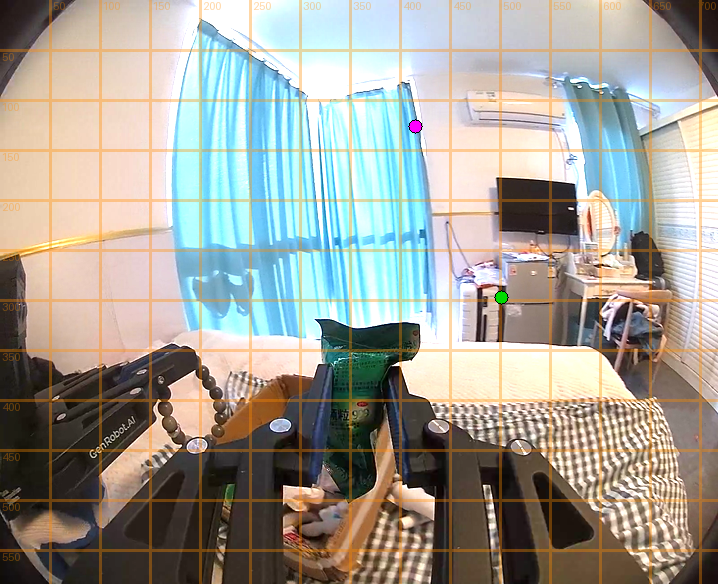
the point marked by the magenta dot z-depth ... 1.96 m
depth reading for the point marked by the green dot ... 1.70 m
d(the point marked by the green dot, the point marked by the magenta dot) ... 1.55 m
